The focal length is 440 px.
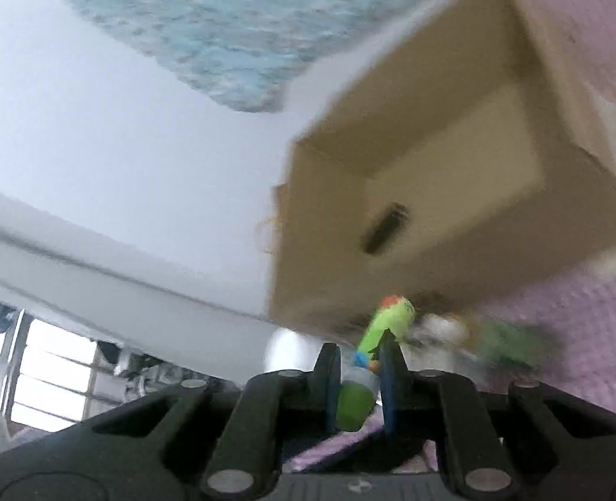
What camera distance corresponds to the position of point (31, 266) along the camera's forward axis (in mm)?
923

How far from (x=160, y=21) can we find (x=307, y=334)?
95.2cm

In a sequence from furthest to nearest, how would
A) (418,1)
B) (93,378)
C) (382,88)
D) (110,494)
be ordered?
(93,378) > (418,1) > (382,88) > (110,494)

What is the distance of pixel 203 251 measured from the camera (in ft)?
3.31

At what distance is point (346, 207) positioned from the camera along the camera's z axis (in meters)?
0.49

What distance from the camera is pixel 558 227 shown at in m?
0.21

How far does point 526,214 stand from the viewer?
0.20 meters

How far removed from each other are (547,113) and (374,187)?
23.2 centimetres

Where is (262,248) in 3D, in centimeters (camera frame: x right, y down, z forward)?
(-11.3, -0.6, 109.9)

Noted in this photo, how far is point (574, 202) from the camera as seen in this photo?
0.628ft

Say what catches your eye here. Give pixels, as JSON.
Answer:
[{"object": "barred window", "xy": [39, 377]}]

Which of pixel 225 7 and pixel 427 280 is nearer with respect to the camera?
pixel 427 280

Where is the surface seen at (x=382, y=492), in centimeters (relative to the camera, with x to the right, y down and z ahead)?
(0.9, 3.4, 5.5)

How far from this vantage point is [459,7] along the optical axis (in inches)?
12.13

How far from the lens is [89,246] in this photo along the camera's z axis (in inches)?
35.81

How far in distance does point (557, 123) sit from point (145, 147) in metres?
0.94

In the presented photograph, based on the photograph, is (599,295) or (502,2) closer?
(599,295)

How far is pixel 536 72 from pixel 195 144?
0.92 meters
